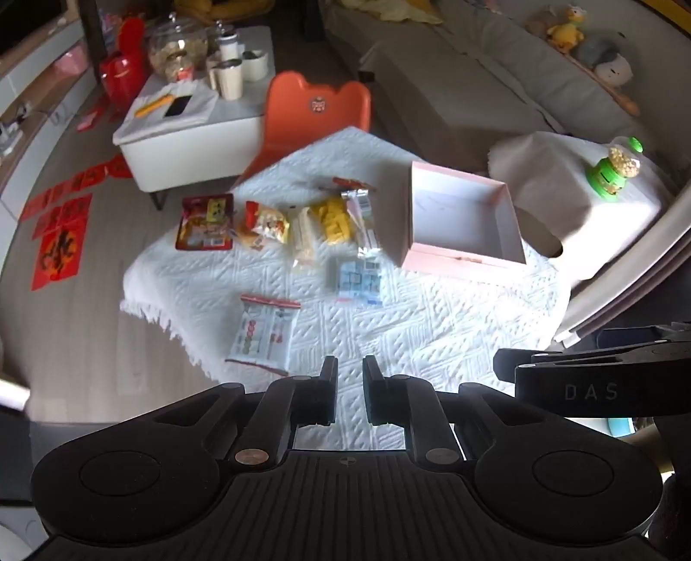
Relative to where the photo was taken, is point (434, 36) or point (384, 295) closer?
point (384, 295)

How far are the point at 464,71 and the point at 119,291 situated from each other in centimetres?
169.0

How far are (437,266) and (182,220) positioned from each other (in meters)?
0.429

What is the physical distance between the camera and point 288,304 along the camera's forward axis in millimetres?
450

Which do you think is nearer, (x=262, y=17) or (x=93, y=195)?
(x=93, y=195)

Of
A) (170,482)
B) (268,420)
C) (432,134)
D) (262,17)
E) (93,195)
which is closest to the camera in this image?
(170,482)

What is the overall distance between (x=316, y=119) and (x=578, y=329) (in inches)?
44.18

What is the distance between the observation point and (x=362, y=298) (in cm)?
46.6

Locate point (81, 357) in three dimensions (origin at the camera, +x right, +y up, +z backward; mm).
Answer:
(-940, -256, -837)

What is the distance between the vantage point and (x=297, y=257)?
1.591 ft

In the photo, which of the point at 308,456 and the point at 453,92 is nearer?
the point at 308,456

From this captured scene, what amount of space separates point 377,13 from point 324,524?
7.309 ft

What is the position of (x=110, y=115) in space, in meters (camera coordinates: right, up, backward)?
(-1.591, 1.144, -1.511)

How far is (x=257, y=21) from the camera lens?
191.0 cm

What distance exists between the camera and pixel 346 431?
0.379m

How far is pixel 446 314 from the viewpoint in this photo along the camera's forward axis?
475 mm

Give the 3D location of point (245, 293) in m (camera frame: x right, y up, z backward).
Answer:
(-0.149, -0.012, -0.459)

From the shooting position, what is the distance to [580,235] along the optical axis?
520 millimetres

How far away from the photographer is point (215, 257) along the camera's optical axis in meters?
0.485

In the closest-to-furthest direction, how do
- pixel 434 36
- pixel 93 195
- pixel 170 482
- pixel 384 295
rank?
pixel 170 482, pixel 384 295, pixel 93 195, pixel 434 36

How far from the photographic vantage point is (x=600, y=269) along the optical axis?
811mm

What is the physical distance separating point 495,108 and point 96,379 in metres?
1.713

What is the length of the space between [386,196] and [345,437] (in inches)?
16.53
